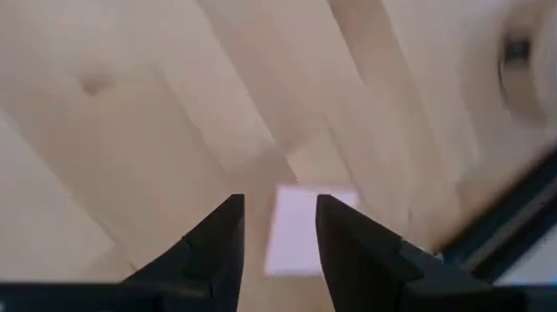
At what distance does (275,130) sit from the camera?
10.96 inches

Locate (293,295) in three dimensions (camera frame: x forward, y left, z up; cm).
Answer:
(32.2, -1.4, -12.8)

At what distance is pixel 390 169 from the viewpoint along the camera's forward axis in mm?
332

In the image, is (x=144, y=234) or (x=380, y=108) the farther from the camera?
(x=380, y=108)

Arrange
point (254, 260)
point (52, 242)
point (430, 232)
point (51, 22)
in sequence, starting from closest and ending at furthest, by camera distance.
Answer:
point (51, 22), point (52, 242), point (254, 260), point (430, 232)

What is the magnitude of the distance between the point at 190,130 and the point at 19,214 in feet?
0.417

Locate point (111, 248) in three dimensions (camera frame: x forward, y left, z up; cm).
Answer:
(24.8, 12.4, -6.9)

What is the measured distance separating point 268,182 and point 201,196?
2.21 inches

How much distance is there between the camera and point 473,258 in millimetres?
383

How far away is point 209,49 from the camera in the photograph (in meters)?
0.244

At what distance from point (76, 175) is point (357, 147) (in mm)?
226

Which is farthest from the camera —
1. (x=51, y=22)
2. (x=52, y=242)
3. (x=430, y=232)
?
(x=430, y=232)

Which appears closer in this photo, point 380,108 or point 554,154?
point 380,108

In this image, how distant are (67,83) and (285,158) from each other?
0.167 metres

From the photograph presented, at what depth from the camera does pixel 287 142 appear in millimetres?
285

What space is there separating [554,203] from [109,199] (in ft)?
1.536

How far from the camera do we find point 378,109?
31.2cm

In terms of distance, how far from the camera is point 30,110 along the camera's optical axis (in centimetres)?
20.8

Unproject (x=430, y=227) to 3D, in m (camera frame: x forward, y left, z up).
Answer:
(0.371, -0.157, -0.074)

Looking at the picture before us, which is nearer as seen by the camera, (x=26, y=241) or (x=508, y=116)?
(x=26, y=241)

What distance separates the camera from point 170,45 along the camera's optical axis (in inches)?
9.18

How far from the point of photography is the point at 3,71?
0.199 meters

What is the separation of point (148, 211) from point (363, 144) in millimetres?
190
